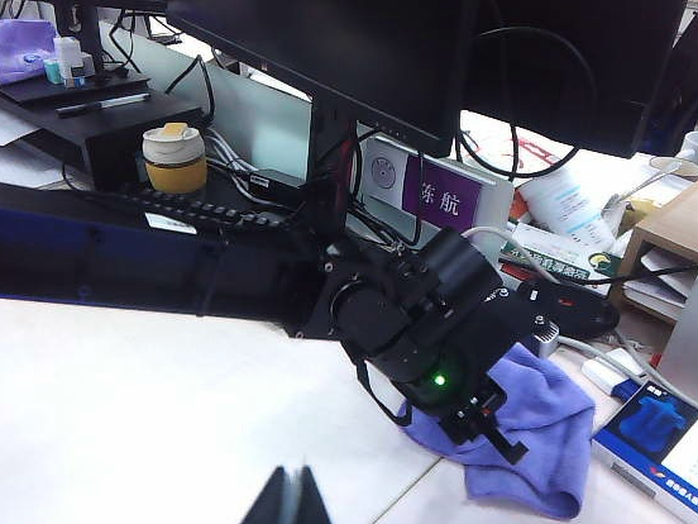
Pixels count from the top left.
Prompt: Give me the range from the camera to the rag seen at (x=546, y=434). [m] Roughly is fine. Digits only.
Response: 0.53

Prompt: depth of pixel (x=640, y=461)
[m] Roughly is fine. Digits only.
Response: 0.51

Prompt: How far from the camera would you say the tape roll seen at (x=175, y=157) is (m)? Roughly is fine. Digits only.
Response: 0.80

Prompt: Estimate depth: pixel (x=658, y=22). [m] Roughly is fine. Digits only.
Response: 0.55

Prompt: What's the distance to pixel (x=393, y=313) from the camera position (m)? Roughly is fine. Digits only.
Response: 0.39

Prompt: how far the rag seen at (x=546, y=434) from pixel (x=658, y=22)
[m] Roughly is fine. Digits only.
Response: 0.40

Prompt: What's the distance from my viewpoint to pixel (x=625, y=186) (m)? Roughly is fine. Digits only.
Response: 0.82

